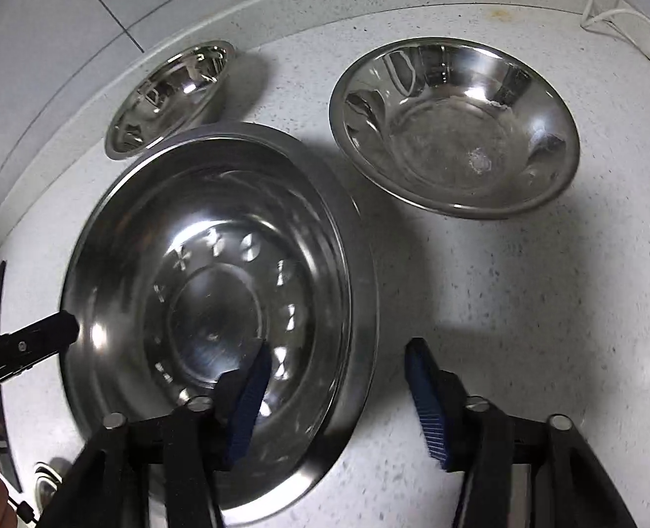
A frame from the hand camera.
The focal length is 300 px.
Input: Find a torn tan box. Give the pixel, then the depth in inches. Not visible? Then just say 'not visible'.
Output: not visible
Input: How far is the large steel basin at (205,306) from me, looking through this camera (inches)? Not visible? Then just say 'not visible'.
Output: It's 5.9 inches away.
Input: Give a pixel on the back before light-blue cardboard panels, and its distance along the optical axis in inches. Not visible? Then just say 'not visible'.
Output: not visible
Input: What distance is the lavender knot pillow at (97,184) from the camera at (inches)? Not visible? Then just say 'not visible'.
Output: not visible
